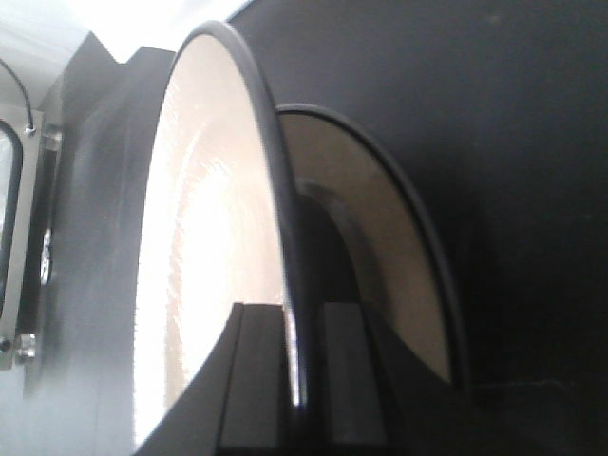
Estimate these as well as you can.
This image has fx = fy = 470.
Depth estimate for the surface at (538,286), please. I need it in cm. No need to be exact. About 17 centimetres.
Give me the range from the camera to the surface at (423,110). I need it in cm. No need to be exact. About 23 centimetres.
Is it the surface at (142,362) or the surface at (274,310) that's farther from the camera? The surface at (142,362).
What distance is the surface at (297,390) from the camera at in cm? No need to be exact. About 8 centimetres.
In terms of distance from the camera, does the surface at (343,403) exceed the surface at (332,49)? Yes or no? No.
